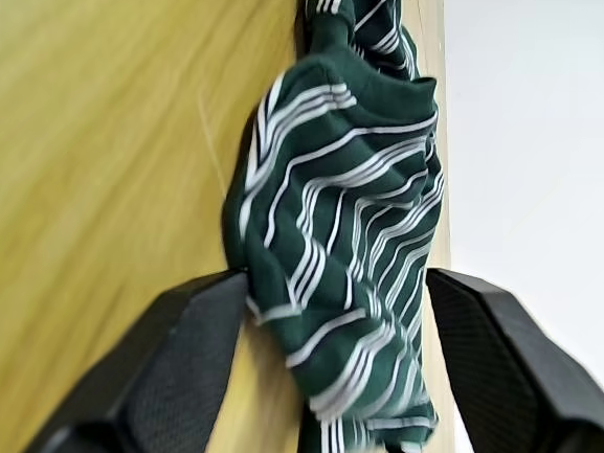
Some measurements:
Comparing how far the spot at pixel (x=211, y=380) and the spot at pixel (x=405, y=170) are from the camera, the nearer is the spot at pixel (x=211, y=380).
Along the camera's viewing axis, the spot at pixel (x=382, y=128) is 15.3 cm out.
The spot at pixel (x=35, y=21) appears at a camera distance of 7.4 cm.
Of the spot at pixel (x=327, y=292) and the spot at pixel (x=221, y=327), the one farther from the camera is the spot at pixel (x=327, y=292).
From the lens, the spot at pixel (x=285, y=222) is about 11.5 cm away.
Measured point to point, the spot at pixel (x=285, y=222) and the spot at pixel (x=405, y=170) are 8.4 cm apart.
